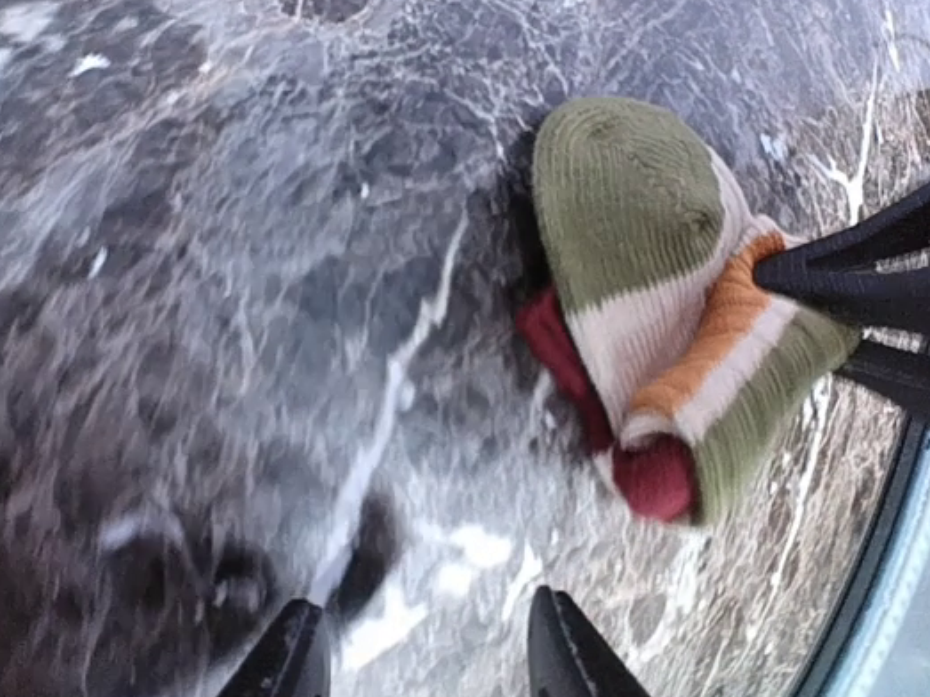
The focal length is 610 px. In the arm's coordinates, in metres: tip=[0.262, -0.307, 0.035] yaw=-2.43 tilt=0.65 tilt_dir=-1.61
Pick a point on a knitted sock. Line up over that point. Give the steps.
Knitted sock: at (646, 217)
Where the gripper would land: (375, 576)
Gap right in the image ≈ 0.060 m
Gap up in the image ≈ 0.072 m
Image right, in the arm's axes = (cos(yaw), sin(yaw)) = (cos(-2.43), sin(-2.43)) = (-0.757, -0.653)
Image up, in the arm's axes = (-sin(yaw), cos(yaw)) = (0.653, -0.757)
Move = gap right * image right + gap up * image up = 0.060 * (-0.757, -0.653) + 0.072 * (0.653, -0.757) = (0.002, -0.094) m
Goal = tip + move = (0.262, -0.307) + (0.002, -0.094) = (0.264, -0.401) m
Distance to move = sqrt(0.002^2 + (-0.094)^2) = 0.094 m
Lined up before moving (within 0.02 m)? 0.094 >= 0.02, so no
